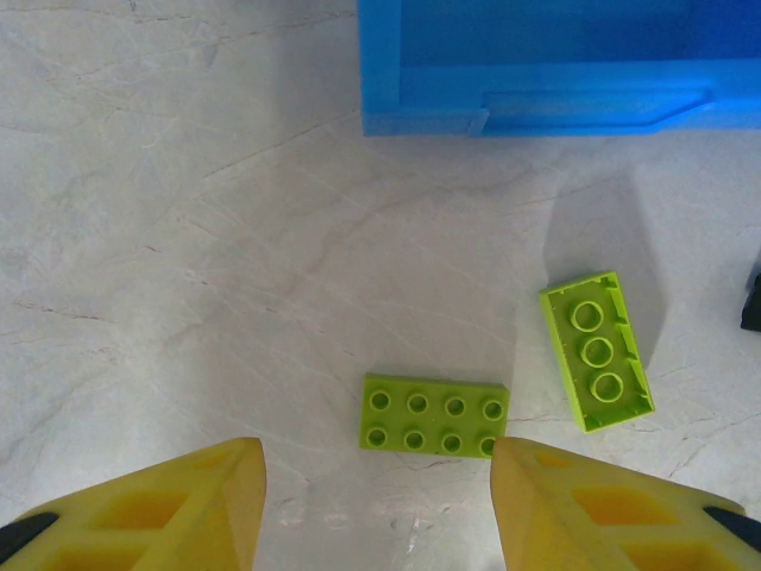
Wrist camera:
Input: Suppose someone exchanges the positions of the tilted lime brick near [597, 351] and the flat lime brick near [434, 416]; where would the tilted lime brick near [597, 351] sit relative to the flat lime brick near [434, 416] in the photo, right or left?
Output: left
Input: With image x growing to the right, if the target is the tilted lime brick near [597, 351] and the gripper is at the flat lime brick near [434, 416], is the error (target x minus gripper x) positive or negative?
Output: positive
